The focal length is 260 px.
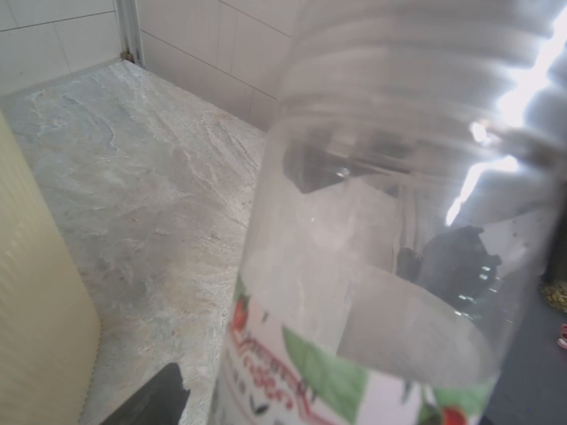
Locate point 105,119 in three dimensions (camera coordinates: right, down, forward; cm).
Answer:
(-31.4, -15.5, 48.4)

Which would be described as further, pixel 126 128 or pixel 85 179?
pixel 126 128

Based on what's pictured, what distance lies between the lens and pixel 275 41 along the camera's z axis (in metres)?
0.550

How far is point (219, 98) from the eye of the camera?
677 mm

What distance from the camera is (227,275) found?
36.2 centimetres

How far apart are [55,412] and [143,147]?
37.4cm

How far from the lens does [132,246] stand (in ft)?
1.156

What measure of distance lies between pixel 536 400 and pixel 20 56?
3.279 feet

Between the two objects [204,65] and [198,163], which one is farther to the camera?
[204,65]

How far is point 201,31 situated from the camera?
0.597 meters

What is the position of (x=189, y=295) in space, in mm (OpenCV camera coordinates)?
(-119, 100, 331)

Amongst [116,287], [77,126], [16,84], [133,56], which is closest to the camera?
[116,287]

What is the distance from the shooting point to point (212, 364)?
0.950 feet

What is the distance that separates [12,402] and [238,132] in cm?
49.8

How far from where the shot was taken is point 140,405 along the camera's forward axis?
7.1 cm

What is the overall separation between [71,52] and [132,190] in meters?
0.365

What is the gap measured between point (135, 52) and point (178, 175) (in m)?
0.412

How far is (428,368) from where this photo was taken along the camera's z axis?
78 millimetres

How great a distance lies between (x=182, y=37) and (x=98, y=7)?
159 millimetres

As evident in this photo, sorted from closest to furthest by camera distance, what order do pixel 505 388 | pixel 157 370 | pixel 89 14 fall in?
pixel 157 370, pixel 505 388, pixel 89 14

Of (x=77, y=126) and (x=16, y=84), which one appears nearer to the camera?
(x=77, y=126)

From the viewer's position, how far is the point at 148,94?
0.562 metres

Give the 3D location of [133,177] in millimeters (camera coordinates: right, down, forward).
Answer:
(-235, -51, 422)
